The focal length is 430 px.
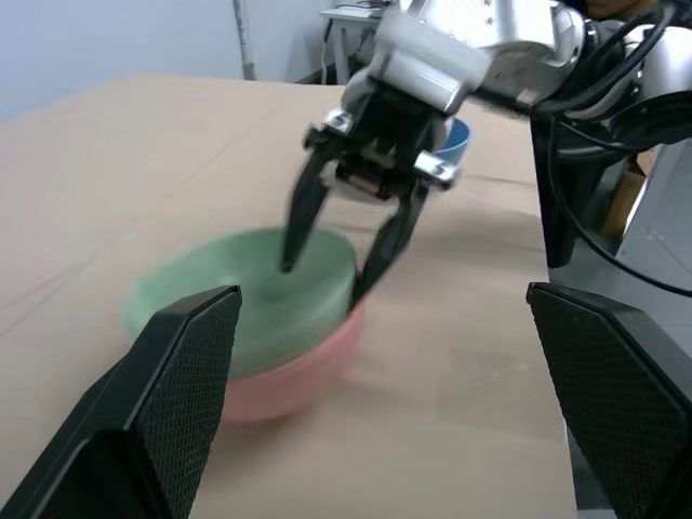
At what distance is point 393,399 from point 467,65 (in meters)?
0.187

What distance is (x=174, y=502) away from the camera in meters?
0.065

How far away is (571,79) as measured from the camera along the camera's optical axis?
285 millimetres

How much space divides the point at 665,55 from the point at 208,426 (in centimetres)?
35.6

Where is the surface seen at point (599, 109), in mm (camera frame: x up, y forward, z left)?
(111, 306, -184)

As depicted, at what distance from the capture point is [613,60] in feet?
0.916

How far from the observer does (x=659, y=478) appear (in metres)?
0.061

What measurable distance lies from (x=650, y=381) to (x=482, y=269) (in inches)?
11.70

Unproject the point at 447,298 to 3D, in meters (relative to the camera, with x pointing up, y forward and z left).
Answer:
(-0.028, 0.324, -0.076)

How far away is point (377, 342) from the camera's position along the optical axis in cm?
29.1

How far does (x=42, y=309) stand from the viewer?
334 mm

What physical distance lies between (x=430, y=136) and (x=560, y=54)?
0.132 metres

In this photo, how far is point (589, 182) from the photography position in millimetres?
835

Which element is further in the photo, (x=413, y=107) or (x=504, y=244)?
(x=504, y=244)

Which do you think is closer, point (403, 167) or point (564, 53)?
point (403, 167)

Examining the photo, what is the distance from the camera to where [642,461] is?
0.064 metres

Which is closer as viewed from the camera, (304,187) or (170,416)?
(170,416)

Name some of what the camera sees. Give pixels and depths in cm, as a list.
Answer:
- round salmon-pink bowl [297, 368]: 20.6 cm
